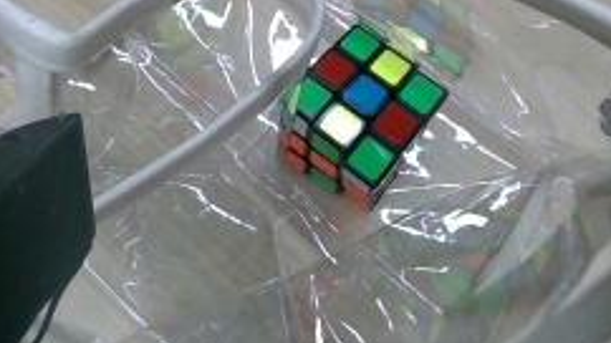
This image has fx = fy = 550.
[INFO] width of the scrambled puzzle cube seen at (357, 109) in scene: 5.3 centimeters.
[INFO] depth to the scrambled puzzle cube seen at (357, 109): 23.7 centimeters.
